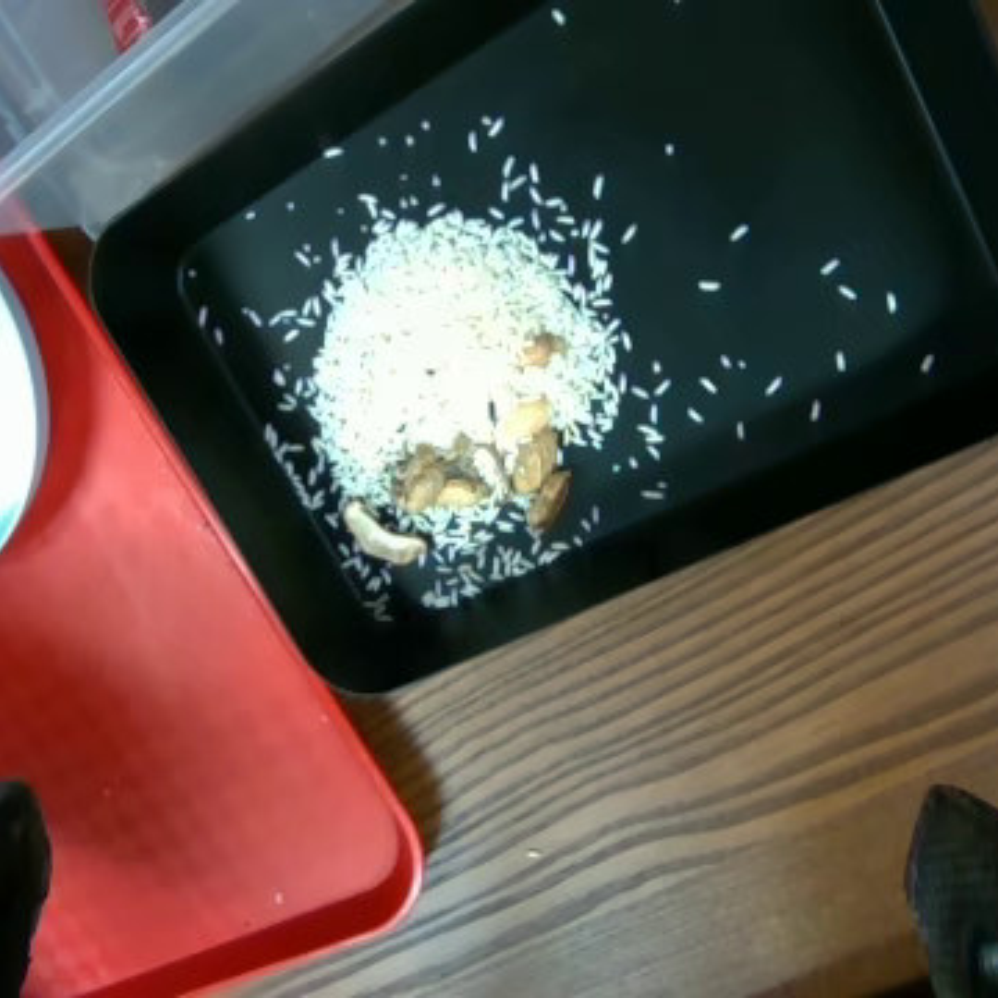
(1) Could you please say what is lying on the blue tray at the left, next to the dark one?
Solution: That tray is red, not blue; a pale round-edged object is partly visible over it.
(2) am i left of the black tray at [930, 250]
Solution: Yes
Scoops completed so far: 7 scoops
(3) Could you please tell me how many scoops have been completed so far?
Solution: 7 scoops
(4) up or down, end-effector frame, gripper line to the black tray at [930, 250], how far
Solution: Up 26 millimeters
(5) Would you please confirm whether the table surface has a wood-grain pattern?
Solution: Yes, it does.
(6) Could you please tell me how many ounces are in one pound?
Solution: 16 ounces
(7) How far must I push the gripper forward so the fingertips line up with the black tray at [930, 250]?
Solution: 212 millimeters
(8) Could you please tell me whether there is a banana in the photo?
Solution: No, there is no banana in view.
